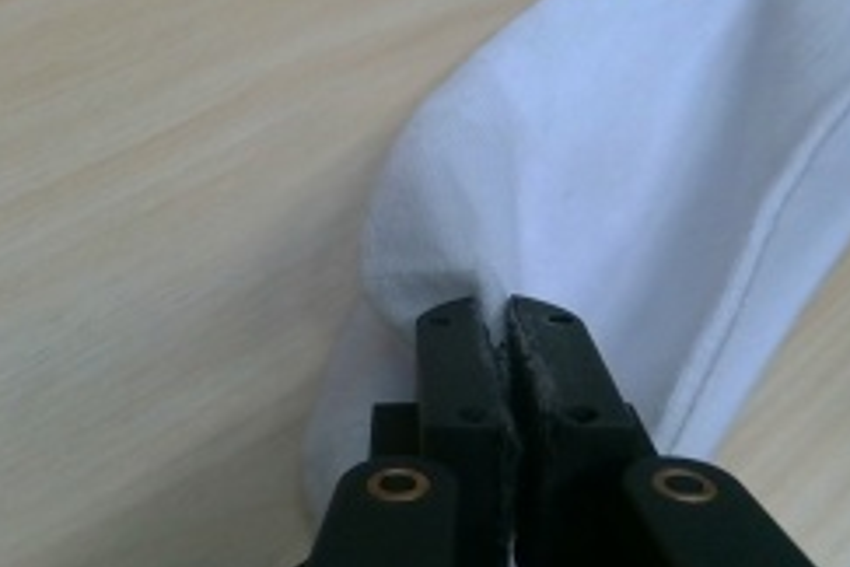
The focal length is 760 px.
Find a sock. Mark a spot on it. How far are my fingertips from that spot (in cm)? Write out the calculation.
Where the fingertips would meet: at (491, 365), depth ~ 11.4 cm
Sock: at (662, 159), depth ~ 17.1 cm
Ahead = object depth - fingertip depth = 17.1 - 11.4 = 5.7 cm
Right of the fingertips ~ 4.4 cm
Down from the fingertips ~ -4.3 cm
Total distance = sqrt(ahead**2 + right**2 + down**2) = sqrt(5.7**2 + 4.4**2 + (-4.3)**2) = 8.4 cm
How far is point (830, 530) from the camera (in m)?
0.146
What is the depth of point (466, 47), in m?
0.178
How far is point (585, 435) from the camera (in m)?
0.077
